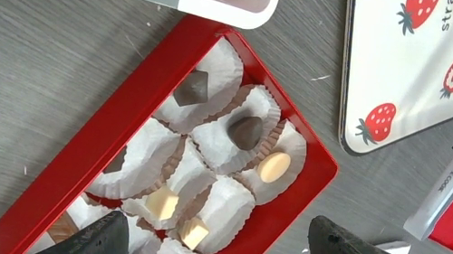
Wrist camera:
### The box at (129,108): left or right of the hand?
left

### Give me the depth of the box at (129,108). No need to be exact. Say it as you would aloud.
twenty-eight centimetres

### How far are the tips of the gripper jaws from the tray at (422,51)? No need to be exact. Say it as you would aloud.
forty-two centimetres

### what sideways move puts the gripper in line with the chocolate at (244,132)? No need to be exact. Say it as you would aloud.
right: two centimetres

